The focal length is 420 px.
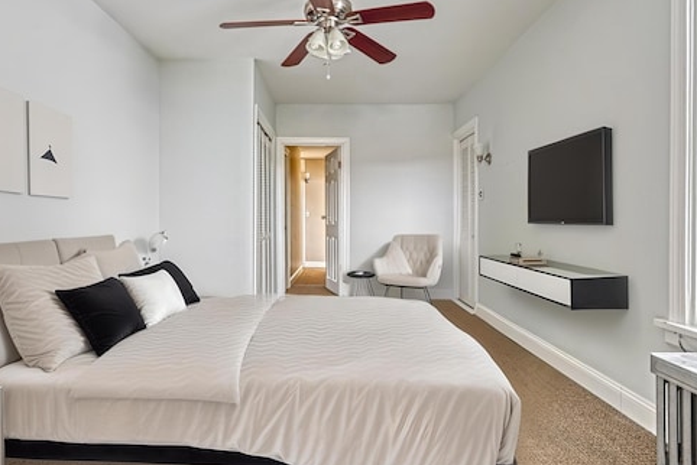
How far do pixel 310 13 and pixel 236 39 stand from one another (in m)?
1.19

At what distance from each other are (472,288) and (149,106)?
387 cm

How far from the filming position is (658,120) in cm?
209

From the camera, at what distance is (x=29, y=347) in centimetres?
171

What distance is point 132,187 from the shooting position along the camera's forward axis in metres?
3.32

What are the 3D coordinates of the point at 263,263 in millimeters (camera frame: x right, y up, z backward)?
(-967, -350, -4725)

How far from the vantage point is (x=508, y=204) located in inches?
152

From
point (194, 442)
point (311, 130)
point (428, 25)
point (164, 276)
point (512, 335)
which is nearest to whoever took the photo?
point (194, 442)

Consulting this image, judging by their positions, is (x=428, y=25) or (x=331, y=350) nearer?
(x=331, y=350)

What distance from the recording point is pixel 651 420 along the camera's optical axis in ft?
6.97

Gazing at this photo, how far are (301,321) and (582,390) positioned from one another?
1.78 meters

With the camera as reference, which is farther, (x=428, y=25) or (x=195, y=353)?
(x=428, y=25)

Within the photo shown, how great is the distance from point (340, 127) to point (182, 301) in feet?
11.5

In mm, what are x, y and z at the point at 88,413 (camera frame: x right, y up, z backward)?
(-1003, -699, -1590)

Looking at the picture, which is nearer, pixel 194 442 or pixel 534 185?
pixel 194 442

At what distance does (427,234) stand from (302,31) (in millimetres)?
2997

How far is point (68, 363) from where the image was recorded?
5.63ft

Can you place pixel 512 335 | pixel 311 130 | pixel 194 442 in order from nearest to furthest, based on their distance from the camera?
pixel 194 442 → pixel 512 335 → pixel 311 130

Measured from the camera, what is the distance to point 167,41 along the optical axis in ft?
11.0

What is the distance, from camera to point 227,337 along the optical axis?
1.94 meters

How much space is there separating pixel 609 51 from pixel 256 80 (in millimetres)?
2850

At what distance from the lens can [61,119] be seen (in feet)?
7.87

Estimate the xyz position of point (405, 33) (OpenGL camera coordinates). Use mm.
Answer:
(444, 1570, -3304)
